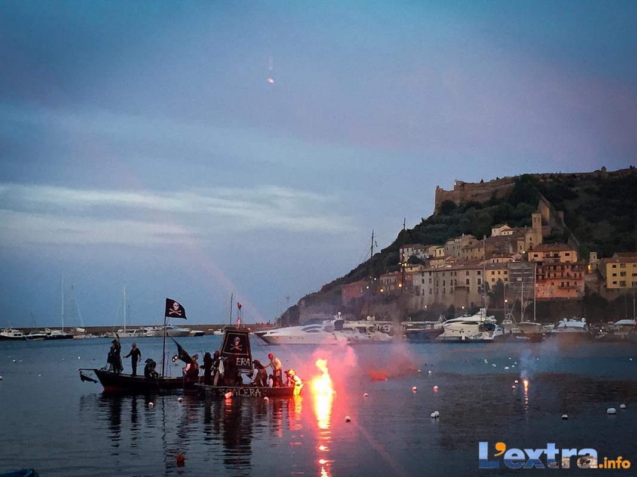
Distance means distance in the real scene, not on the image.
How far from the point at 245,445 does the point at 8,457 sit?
6767mm

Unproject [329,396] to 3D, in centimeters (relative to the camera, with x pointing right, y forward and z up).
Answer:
(53, 4053, -741)

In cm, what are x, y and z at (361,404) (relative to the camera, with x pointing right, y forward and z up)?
(182, 3650, -703)

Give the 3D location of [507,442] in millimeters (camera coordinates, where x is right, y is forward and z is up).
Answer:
(5592, 25516, -6042)

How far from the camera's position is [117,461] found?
2316 cm

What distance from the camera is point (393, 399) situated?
1522 inches

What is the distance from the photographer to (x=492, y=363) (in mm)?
68750

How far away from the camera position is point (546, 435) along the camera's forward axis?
26.9m

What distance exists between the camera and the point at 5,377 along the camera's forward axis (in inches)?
2490

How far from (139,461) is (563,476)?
10939mm

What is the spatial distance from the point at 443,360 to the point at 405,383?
28478 millimetres

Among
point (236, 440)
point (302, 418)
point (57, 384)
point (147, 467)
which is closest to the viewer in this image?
point (147, 467)

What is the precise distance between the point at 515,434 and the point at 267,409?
10.7 metres

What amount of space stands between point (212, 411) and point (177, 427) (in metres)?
4.21

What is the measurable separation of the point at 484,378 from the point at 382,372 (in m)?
8.21

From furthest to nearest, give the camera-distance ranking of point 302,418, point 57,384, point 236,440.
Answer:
point 57,384 → point 302,418 → point 236,440

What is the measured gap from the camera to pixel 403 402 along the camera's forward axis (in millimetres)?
37375

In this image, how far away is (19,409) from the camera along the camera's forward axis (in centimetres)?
3825

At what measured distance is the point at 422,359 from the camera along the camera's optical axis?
7712 centimetres

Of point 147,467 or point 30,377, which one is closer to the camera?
point 147,467

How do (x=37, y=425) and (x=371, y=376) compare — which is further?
(x=371, y=376)

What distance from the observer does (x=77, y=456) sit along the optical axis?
24.4m

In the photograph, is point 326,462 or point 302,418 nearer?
point 326,462
